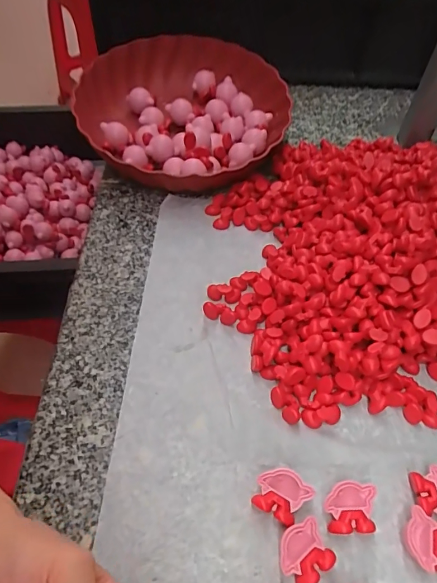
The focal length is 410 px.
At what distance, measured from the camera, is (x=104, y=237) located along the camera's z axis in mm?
441

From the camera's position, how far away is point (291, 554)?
0.251 metres

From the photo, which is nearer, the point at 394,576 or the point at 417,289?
the point at 394,576

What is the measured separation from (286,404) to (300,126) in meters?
0.401

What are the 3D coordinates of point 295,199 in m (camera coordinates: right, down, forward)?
(0.081, -0.095, 0.453)

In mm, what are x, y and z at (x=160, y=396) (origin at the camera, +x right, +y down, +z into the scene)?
(-48, 86, 328)

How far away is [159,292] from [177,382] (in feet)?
0.315

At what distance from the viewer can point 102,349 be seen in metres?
0.354

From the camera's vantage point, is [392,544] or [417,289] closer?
[392,544]

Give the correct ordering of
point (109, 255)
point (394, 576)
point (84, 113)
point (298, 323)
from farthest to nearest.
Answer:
point (84, 113)
point (109, 255)
point (298, 323)
point (394, 576)

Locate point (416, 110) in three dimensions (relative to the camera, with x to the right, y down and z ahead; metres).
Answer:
(0.231, -0.209, 0.517)

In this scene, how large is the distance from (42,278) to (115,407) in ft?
1.043

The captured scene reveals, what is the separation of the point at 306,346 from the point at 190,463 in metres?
0.127

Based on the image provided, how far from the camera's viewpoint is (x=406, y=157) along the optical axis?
19.42 inches

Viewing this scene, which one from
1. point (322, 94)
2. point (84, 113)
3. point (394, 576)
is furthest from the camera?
point (322, 94)

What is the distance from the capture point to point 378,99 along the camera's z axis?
625 mm

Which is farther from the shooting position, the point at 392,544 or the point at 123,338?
the point at 123,338

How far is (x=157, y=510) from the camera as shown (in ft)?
0.899

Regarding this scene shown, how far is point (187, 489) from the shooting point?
285 millimetres

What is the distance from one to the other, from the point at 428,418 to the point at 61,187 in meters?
0.712

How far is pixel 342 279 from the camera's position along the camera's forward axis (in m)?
0.358

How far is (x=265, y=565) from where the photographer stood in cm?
25.6

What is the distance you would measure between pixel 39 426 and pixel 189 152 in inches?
12.42
